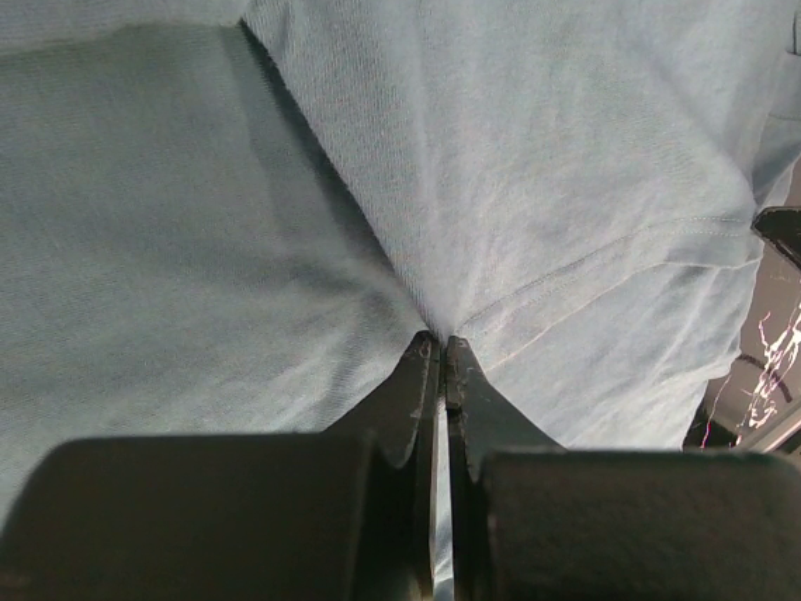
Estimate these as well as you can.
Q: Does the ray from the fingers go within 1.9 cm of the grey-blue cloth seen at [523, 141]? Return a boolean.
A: False
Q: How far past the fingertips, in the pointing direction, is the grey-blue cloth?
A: The axial distance from the jaws to the grey-blue cloth is 6.1 cm.
